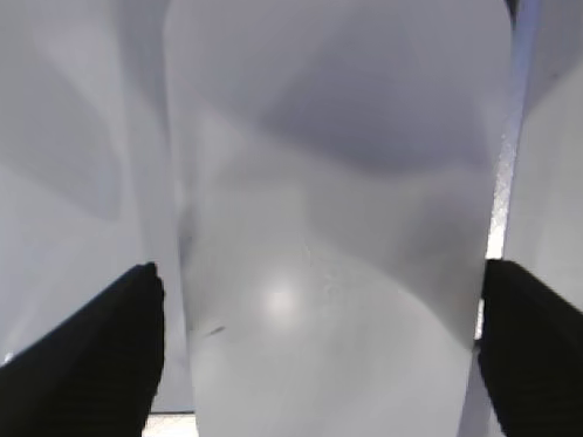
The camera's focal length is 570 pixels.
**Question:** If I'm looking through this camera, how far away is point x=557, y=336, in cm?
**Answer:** About 8.8 centimeters

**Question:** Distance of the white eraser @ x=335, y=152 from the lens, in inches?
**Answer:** About 4.2 inches

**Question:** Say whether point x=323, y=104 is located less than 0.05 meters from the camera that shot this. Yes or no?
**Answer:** No

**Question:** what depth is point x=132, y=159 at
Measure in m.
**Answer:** About 0.152 meters

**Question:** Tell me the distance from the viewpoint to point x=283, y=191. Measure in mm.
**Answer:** About 110 millimeters

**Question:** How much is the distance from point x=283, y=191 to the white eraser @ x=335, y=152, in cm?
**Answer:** About 1.2 centimeters

